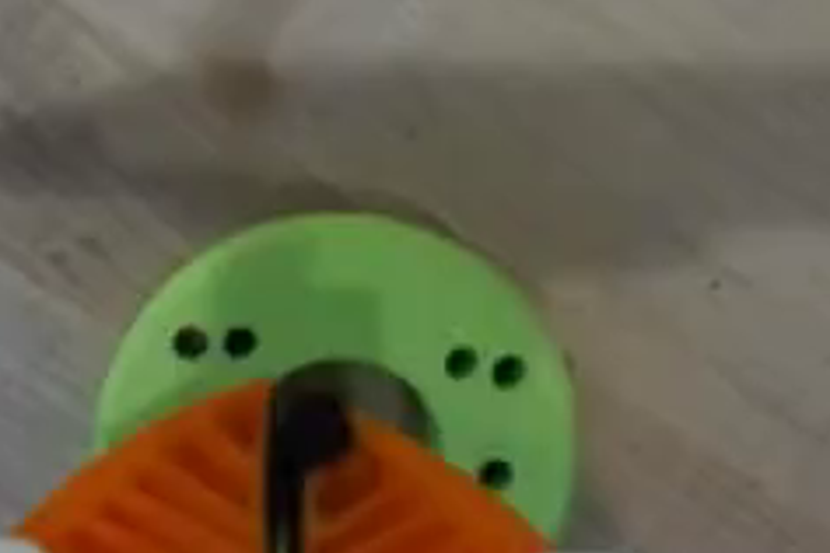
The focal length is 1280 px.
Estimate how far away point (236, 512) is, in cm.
17.2
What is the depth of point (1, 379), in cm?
24.4
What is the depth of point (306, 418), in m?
0.185
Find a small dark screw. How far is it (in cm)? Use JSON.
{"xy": [306, 421], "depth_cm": 18.5}
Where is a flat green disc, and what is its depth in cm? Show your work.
Position in the image: (320, 288)
Edges: (141, 311), (571, 396)
Span in pixels = sqrt((571 - 141)**2 + (396 - 311)**2) = 438 px
Actual span ~ 7.9 cm
Distance = focal length * actual span / span in pixels = 1280 * 7.9 / 438 = 23.1 cm
